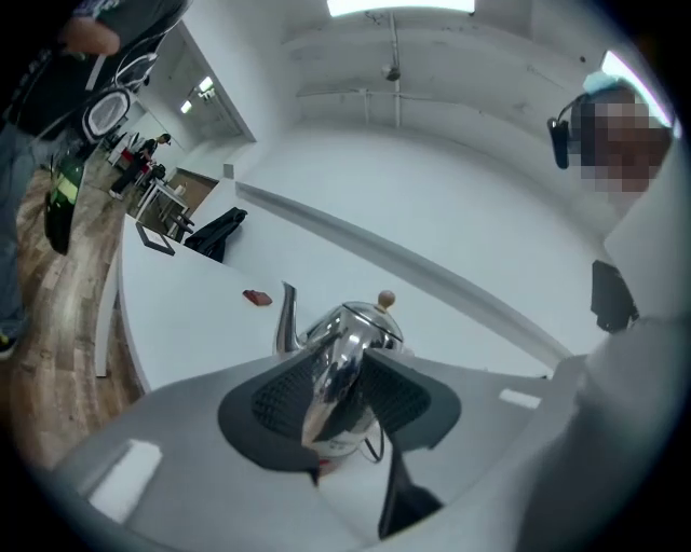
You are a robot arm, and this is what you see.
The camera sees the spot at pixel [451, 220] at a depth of 3.5 feet.
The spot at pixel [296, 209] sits 5.2 feet from the camera.
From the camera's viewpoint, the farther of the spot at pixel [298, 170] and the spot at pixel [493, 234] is the spot at pixel [298, 170].
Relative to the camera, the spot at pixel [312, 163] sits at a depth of 5.2 feet.
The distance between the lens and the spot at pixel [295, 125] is 6.9 feet.
